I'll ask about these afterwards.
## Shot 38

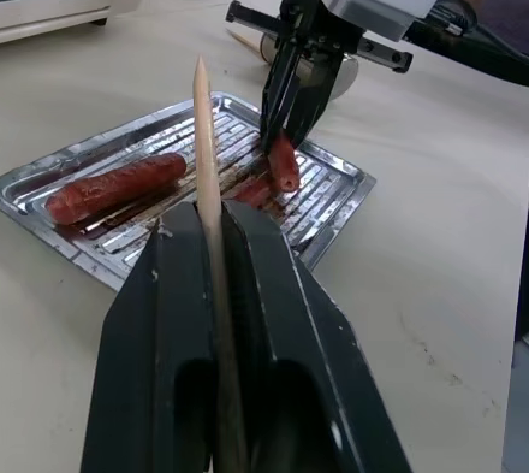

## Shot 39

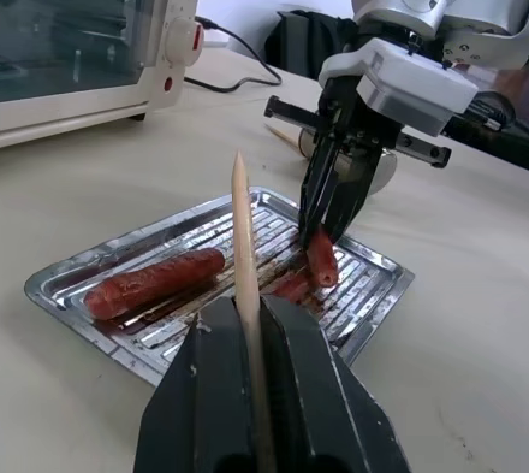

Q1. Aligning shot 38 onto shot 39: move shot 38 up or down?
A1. down

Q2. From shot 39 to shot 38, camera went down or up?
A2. down

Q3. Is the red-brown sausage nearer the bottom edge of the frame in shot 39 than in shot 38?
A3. yes

